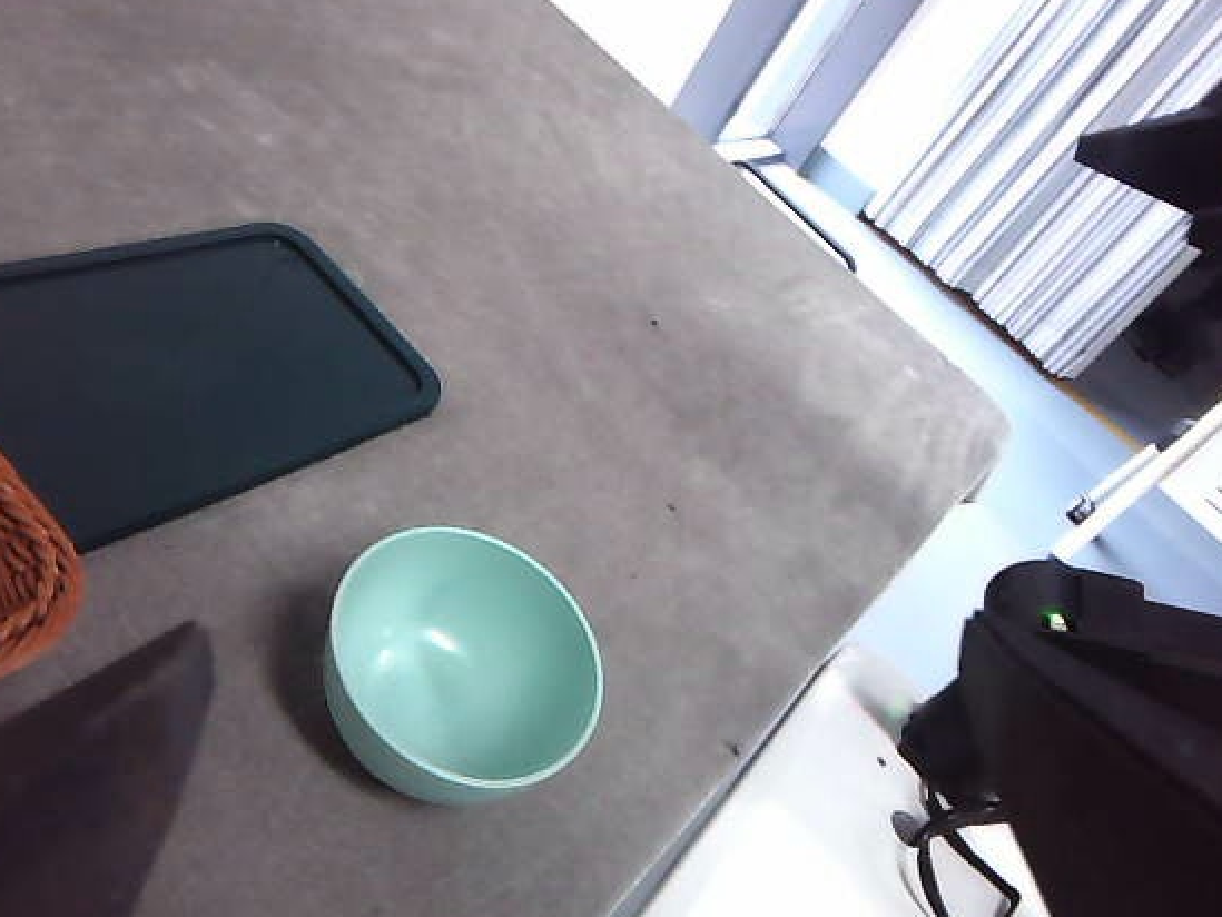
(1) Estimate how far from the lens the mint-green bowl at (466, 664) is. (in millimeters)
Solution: 465 millimeters
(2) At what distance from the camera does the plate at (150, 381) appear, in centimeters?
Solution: 49.6 centimeters
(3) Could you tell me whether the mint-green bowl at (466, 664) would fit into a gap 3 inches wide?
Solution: no
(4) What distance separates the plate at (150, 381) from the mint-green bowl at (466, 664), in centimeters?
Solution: 20.7 centimeters
